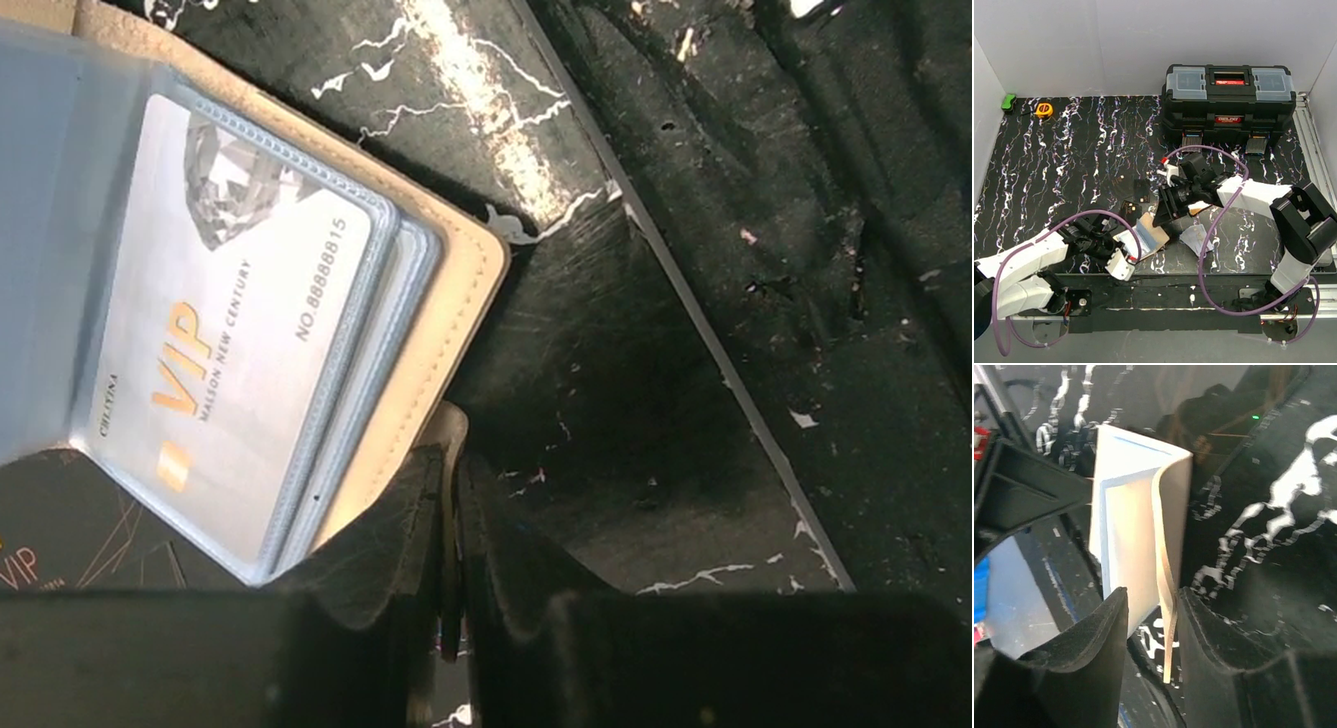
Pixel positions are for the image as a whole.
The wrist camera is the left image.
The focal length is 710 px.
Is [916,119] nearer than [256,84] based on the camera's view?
Yes

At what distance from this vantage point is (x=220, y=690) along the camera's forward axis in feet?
0.098

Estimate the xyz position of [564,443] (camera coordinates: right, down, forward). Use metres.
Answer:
(0.016, 0.017, 0.146)

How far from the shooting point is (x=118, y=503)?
18.7 cm

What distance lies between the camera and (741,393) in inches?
5.48

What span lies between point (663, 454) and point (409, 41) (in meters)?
0.091

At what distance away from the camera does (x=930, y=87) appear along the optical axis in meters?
0.114

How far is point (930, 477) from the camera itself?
142 millimetres

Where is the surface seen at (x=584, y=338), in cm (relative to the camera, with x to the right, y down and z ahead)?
(1.9, -0.5, 13.8)

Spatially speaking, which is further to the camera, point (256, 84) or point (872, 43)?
point (256, 84)

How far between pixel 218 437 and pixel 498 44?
0.327 feet

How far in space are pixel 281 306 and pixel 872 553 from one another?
133 mm

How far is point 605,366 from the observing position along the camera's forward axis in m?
0.138

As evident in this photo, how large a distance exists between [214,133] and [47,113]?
30 millimetres

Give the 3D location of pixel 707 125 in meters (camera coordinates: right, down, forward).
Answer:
(0.040, -0.043, 0.131)

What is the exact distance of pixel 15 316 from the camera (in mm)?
140

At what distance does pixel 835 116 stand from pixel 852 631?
0.360 ft

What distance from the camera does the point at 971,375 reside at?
12.8 centimetres

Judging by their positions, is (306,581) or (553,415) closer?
(306,581)

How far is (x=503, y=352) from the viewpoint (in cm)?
14.3

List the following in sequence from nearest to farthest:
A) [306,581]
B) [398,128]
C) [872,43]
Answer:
[306,581]
[872,43]
[398,128]

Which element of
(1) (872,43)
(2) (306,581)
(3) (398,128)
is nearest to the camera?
(2) (306,581)

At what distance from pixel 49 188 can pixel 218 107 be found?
0.038 meters
